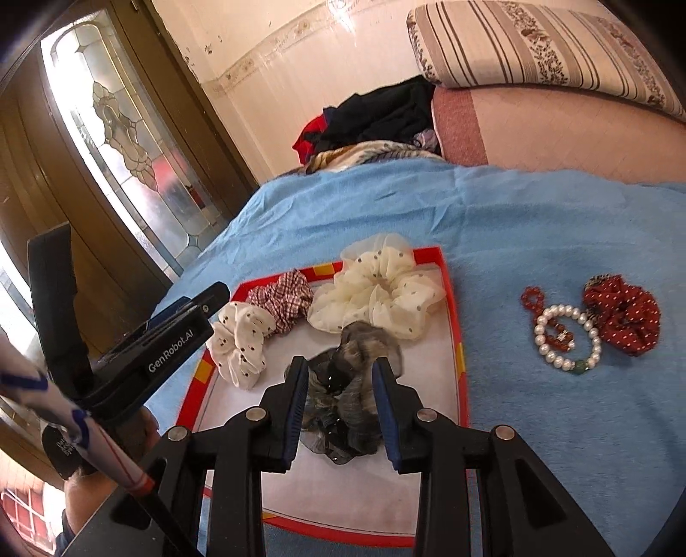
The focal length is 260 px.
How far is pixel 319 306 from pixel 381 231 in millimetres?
173

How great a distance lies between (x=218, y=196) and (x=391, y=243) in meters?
0.98

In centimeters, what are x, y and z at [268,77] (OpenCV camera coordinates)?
(-27.5, -85.2, 73.5)

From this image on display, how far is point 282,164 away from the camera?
1089 mm

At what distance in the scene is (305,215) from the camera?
0.52 metres

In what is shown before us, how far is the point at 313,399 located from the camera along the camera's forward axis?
154 millimetres

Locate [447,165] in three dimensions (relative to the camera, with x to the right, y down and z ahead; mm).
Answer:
(225, -269, 461)

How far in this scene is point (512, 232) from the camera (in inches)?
10.47

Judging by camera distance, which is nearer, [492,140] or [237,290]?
[237,290]

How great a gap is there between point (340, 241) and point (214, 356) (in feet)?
0.81

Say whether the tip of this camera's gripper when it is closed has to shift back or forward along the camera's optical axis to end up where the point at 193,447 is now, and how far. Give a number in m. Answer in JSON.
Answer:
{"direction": "back", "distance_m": 0.069}

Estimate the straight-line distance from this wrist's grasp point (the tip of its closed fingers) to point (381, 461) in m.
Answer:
0.09

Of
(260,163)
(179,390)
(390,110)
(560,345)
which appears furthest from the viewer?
(260,163)

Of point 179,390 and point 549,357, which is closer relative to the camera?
point 549,357

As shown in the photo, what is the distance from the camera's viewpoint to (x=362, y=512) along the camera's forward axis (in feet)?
0.45

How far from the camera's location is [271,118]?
2.941 feet

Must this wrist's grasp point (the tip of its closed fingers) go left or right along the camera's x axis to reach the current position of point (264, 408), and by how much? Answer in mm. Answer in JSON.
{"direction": "left", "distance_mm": 25}

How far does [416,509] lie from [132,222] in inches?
40.93

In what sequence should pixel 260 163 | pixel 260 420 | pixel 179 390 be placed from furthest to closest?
1. pixel 260 163
2. pixel 179 390
3. pixel 260 420

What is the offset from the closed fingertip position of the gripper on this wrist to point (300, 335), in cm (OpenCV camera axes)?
(-4.1, 0.5, 14.4)

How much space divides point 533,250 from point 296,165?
106.0cm

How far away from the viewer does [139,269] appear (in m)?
0.73

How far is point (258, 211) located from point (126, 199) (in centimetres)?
55.8

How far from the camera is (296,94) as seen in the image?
0.77m

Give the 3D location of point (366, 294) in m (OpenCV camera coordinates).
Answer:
(0.026, -0.002, 0.245)

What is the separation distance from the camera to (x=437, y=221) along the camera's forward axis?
328 millimetres
